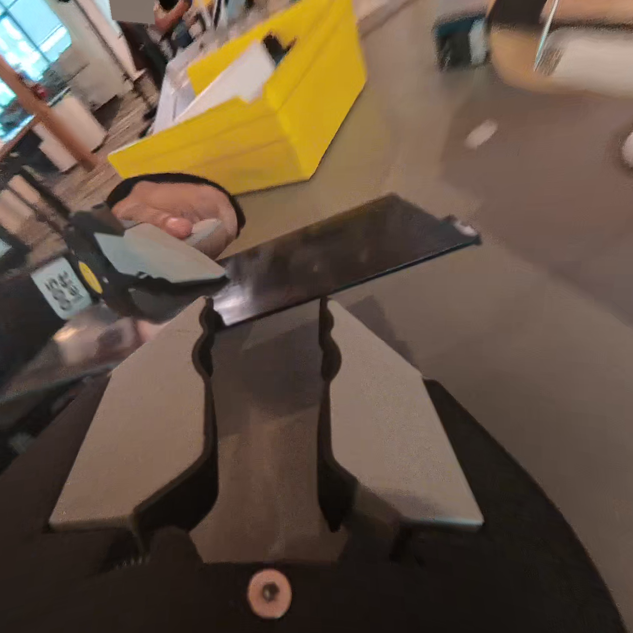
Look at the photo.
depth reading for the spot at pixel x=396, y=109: 423mm
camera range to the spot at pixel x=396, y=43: 530mm
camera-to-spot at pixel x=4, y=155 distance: 2012mm
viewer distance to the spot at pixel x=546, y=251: 240mm
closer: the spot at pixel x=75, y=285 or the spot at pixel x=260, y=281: the spot at pixel x=260, y=281
